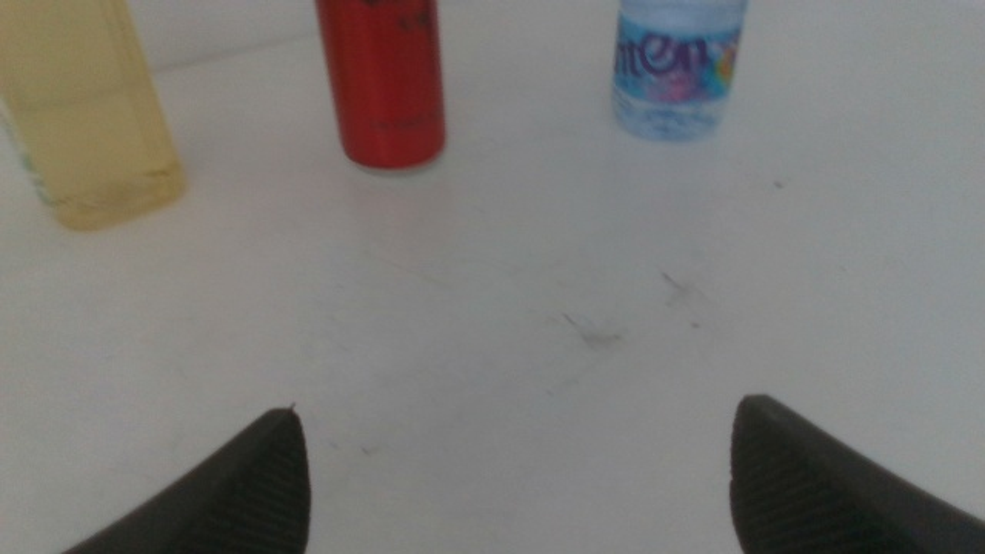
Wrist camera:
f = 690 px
Operator: How far left/right must the TCP travel to sit in line with the bottle at pixel (679, 33)? In cm, please.
Robot: Right 8.8 cm
Operator: Should the jaws be shifted right to match up with the blue label at pixel (674, 68)? (yes/no)
Robot: Yes
Operator: how far forward along the approach axis is the blue label at pixel (674, 68) relative to the finger tips
In cm, please.
Robot: Around 26.5 cm
Operator: Can you confirm the red can lies to the right of the end effector? (yes/no)
Robot: No
